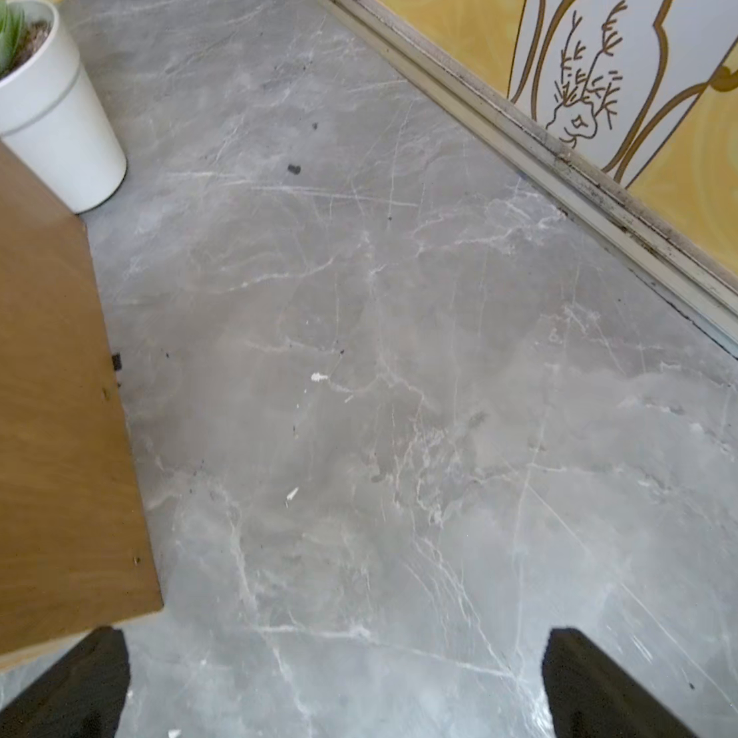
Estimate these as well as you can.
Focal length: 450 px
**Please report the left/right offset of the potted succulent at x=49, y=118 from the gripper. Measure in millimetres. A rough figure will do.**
171 millimetres left.

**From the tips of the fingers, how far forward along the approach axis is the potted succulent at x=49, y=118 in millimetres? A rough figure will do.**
247 millimetres.

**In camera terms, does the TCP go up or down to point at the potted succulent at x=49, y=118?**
Up.

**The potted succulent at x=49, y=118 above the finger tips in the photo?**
Yes.

